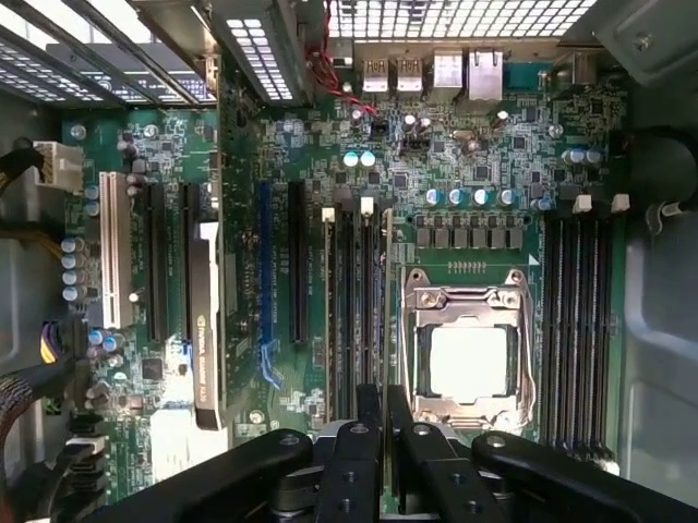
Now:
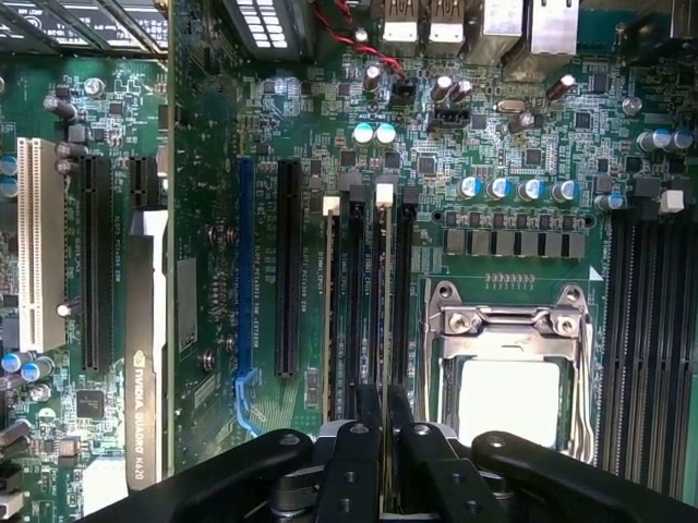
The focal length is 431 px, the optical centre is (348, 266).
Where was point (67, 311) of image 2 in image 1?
[136, 297]
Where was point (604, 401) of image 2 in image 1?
[543, 358]
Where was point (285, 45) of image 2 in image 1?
[290, 97]
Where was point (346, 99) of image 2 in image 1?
[338, 133]
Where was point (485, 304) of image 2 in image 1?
[448, 285]
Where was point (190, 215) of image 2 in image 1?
[231, 225]
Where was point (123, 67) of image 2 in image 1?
[171, 115]
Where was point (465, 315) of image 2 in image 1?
[432, 294]
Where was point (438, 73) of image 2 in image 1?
[407, 111]
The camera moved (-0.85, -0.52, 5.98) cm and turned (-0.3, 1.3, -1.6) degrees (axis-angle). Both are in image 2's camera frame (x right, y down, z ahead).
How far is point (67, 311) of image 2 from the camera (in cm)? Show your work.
Match in image 1: (136, 297)
Lens distortion: small
With the camera's turn undone = (136, 297) rotated by (0.3, -1.3, 1.6) degrees = (123, 289)
Shift in x = 123 - 67 = 56 px
Pixels from centre = 123 - 348 = -225 px
Depth = (focal length · move right - pixels from centre · move ahead) / shift = (431 · (-0.85) - (-225) · 5.98) / 56 = (-366.35 - (-1345.5)) / 56 = 979.15 / 56 = 17.5 cm
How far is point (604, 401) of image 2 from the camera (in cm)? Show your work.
Match in image 1: (543, 358)
Lens distortion: small
With the camera's turn undone = (543, 358) rotated by (0.3, -1.3, 1.6) degrees = (529, 360)
Shift in x = 529 - 604 = -75 px
Pixels from centre = 529 - 348 = 181 px
Depth = (focal length · move right - pixels from centre · move ahead) / shift = (431 · (-0.85) - 181 · 5.98) / (-75) = (-366.35 - 1082.38) / (-75) = -1448.73 / (-75) = 19.3 cm
